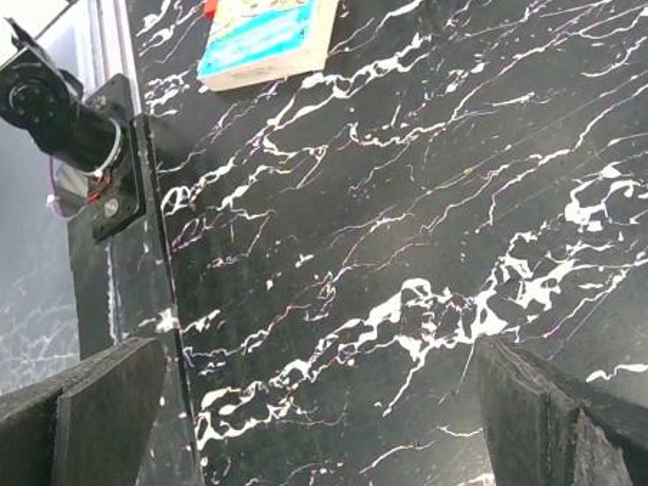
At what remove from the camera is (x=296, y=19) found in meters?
0.480

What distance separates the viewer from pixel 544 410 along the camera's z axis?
3.95 inches

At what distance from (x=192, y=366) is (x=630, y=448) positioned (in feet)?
1.362

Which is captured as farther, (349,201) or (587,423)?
(349,201)

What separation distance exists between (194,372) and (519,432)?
373mm

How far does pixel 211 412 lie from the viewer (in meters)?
0.428

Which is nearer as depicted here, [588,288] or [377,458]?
[588,288]

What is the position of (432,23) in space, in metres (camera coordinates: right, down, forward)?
(0.083, -0.166, 0.437)

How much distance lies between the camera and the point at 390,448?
1.118 feet

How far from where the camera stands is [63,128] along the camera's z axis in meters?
0.538

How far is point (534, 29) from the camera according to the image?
0.387m

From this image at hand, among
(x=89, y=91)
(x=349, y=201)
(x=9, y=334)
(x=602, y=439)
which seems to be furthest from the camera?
(x=89, y=91)

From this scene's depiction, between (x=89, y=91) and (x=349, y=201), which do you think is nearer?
(x=349, y=201)

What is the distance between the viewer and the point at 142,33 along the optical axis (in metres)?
0.665

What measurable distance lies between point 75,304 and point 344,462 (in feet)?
1.140

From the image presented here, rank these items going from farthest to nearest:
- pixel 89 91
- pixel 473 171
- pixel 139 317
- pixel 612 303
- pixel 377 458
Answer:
pixel 89 91
pixel 139 317
pixel 473 171
pixel 377 458
pixel 612 303

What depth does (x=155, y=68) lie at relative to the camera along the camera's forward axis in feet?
2.057

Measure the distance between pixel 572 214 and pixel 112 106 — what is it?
19.88 inches

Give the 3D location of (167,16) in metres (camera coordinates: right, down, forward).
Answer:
(-0.173, -0.250, 0.649)

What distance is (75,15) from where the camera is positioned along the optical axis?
0.780 meters

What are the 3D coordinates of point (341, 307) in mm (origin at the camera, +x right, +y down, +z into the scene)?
(13, 46, 395)

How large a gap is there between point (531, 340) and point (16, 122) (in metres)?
0.466

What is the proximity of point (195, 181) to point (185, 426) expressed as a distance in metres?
0.220
